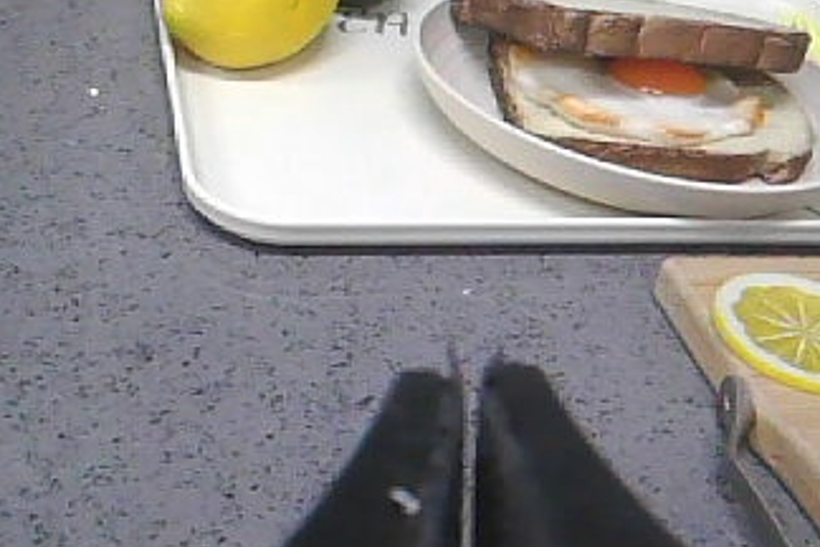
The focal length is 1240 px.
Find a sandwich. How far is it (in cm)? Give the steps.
Pixel: (651, 87)
Edge pixels: (489, 56), (806, 114)
Size in pixels = sqrt((806 - 489)^2 + (114 - 56)^2) = 322 px
Physical size ≈ 14.0 cm
Depth = focal length * physical size / size in pixels = 1240 * 14.0 / 322 = 53.9 cm
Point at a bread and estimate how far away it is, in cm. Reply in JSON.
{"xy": [596, 24], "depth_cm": 47.8}
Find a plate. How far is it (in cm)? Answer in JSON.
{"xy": [522, 153], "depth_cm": 46.4}
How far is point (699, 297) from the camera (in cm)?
41.0
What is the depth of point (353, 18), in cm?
59.5
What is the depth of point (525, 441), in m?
0.103
